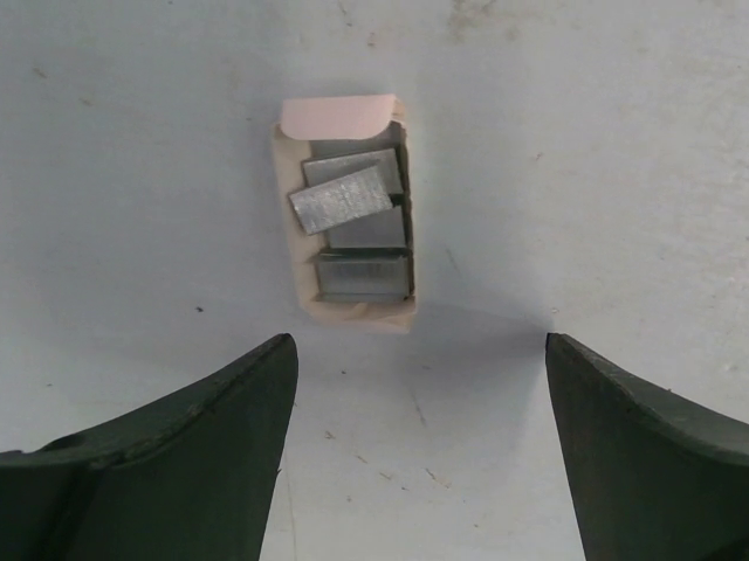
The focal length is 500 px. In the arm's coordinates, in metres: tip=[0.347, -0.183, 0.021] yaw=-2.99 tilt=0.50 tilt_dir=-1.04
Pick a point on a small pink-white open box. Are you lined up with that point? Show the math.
Small pink-white open box: at (354, 310)
Spot straight below the gripper: (428, 323)
Error right in the image ≈ -0.020 m
Error up in the image ≈ 0.009 m
Image right, in the arm's axes = (cos(yaw), sin(yaw)) = (cos(-2.99), sin(-2.99)) = (-0.989, -0.151)
Image up, in the arm's axes = (-sin(yaw), cos(yaw)) = (0.151, -0.989)
Move = error right × image right + error up × image up = -0.020 × (-0.989, -0.151) + 0.009 × (0.151, -0.989) = (0.021, -0.006) m
Target = tip + move = (0.347, -0.183) + (0.021, -0.006) = (0.368, -0.189) m
Distance to move = √(0.021² + (-0.006)²) = 0.022 m
Lined up (within 0.02 m)? 0.022 ≥ 0.02, so no
